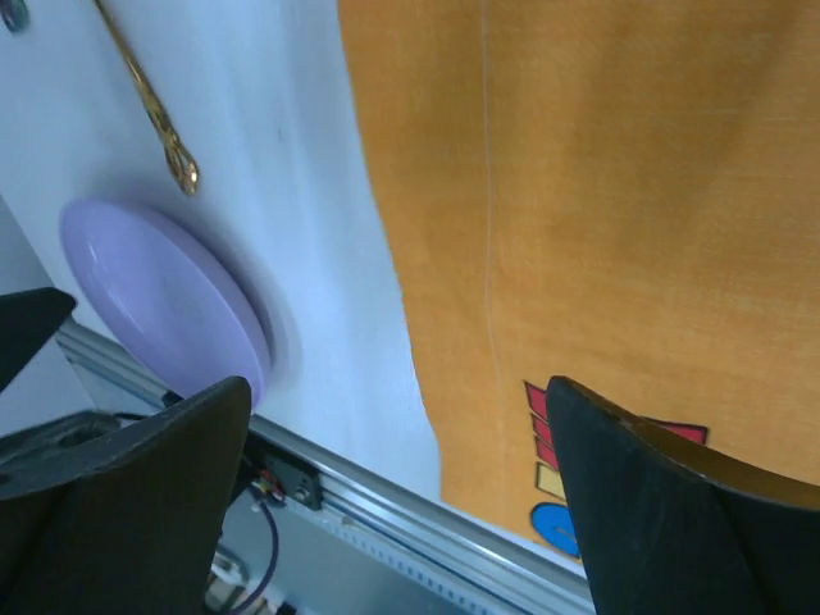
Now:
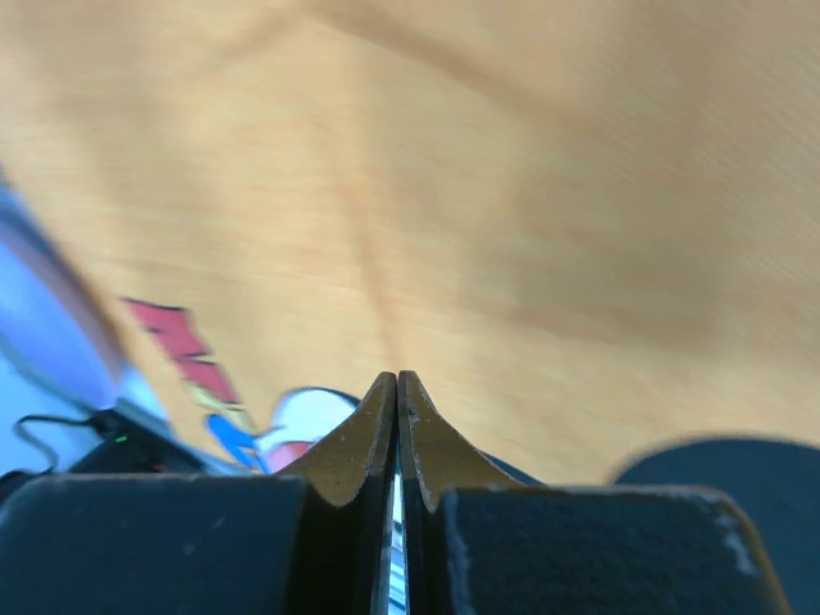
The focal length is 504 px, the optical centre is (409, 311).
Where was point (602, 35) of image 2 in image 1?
out of view
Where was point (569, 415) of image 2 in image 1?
out of view
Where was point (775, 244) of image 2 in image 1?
out of view
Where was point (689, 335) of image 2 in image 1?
out of view
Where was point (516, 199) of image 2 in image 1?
out of view
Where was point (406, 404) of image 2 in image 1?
on the gripper
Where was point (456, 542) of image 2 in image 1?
on the gripper
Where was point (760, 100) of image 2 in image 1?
out of view
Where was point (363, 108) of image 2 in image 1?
out of view
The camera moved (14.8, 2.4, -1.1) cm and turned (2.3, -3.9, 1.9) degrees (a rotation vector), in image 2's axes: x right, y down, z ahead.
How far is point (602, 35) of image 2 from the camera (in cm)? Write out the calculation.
Match in image 1: out of view, so can't triangulate
Depth: about 10.9 cm
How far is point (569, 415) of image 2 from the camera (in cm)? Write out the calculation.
Match in image 1: out of view, so can't triangulate
Depth: about 18.2 cm
